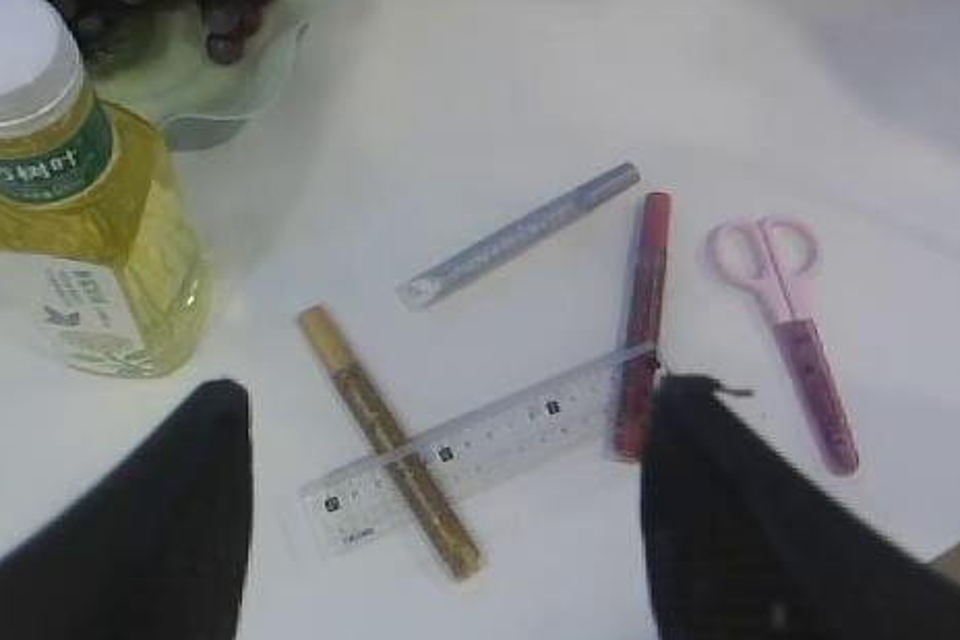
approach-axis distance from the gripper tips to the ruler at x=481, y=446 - 26.5 centimetres.
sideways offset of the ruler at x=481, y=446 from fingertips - Right by 1.8 centimetres.
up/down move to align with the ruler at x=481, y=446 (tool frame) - Down by 19.1 centimetres.
